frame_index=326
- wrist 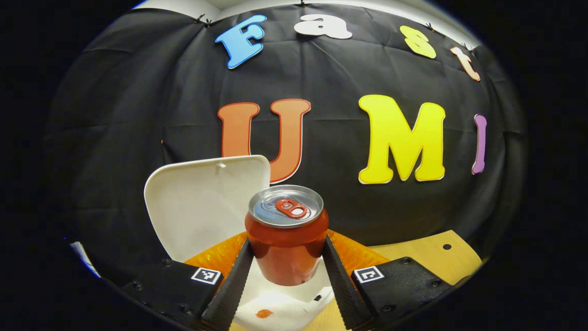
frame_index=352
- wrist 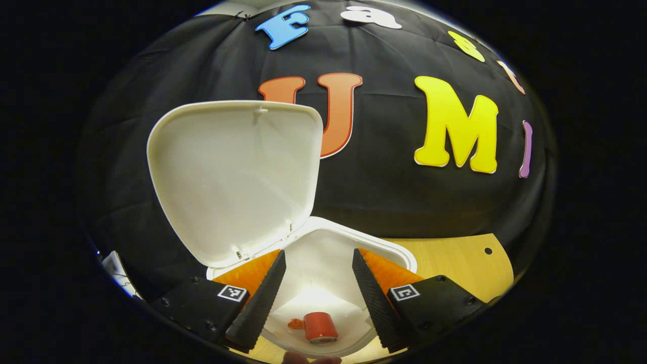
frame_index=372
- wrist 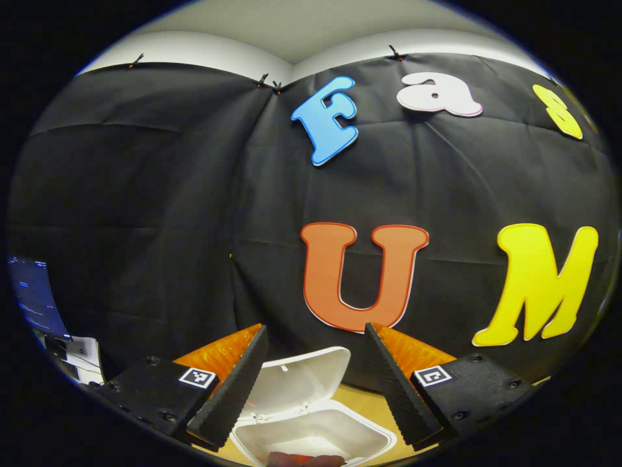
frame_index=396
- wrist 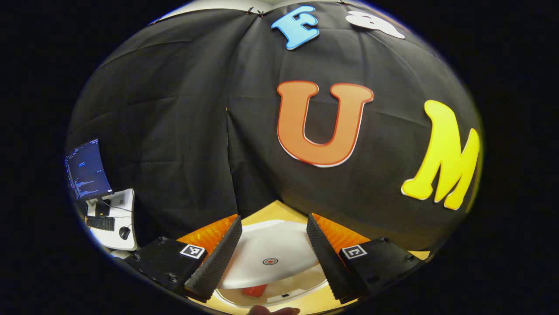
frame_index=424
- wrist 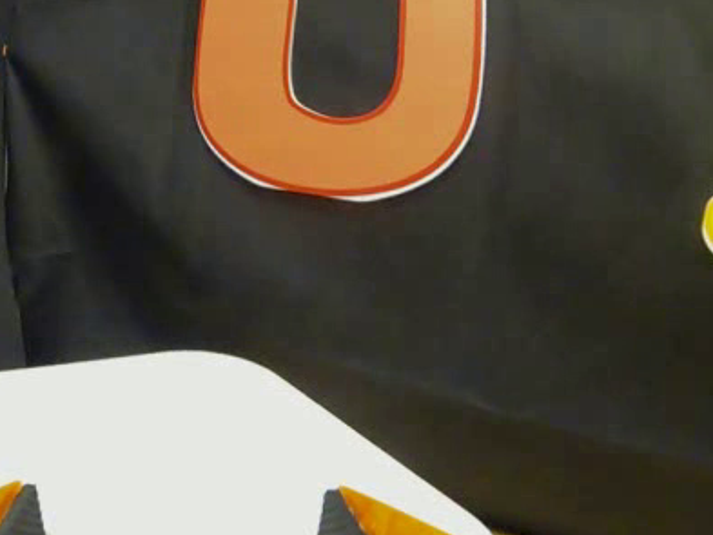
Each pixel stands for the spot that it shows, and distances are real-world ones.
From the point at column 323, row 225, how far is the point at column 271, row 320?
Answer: approximately 4 in
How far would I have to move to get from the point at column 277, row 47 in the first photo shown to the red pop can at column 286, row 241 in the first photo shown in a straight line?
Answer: approximately 25 in
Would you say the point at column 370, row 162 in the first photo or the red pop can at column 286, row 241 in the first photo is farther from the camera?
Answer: the point at column 370, row 162 in the first photo
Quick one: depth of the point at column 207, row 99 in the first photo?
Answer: approximately 19 in
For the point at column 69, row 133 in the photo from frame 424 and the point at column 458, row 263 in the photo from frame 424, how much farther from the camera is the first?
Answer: approximately 6 in
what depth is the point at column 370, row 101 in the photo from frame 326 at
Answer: approximately 16 in
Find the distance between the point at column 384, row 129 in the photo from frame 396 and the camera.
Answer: approximately 10 in
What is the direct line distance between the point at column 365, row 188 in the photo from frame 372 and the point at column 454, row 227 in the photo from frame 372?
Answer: approximately 8 in
